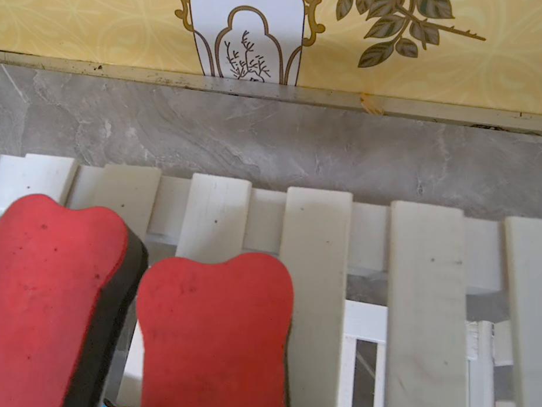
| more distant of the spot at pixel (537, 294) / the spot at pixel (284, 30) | the spot at pixel (284, 30) |
